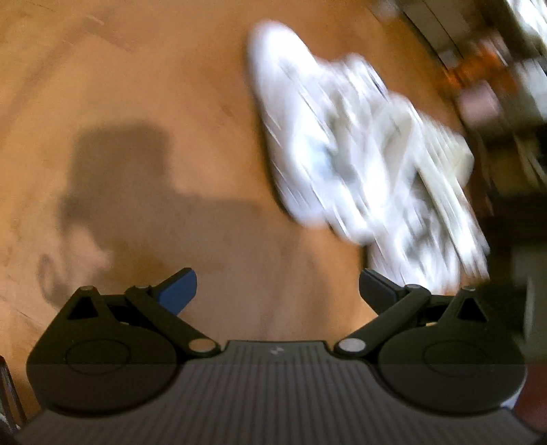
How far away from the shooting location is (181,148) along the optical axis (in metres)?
0.227

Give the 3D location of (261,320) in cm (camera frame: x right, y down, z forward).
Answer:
(-1.7, 11.2, 24.6)

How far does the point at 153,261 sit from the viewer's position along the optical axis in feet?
0.653

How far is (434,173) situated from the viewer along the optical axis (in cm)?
29.2

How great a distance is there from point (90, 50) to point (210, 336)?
327 millimetres

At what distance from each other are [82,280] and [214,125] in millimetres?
198

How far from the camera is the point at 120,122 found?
0.195 meters

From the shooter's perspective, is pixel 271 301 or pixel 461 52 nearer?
pixel 271 301

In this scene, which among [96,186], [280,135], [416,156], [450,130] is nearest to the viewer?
[96,186]

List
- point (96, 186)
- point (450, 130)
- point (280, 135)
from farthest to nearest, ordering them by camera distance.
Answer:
point (450, 130) > point (280, 135) > point (96, 186)

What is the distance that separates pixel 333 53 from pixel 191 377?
0.486 m

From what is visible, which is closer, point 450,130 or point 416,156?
point 416,156

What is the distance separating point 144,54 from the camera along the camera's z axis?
0.211 metres

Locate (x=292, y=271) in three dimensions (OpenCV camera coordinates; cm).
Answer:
(1.7, 6.5, 27.5)

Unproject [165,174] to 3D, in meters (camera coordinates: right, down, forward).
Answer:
(-0.102, -0.035, 0.215)

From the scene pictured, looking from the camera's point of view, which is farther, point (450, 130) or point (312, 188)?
point (450, 130)

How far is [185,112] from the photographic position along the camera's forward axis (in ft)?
0.762

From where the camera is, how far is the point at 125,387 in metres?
0.041

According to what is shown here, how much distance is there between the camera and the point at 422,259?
0.338 meters

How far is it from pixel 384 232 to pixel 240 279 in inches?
7.84

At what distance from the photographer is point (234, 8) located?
28.5 cm

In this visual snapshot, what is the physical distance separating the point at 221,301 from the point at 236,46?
30.4 cm

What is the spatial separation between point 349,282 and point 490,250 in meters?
1.050
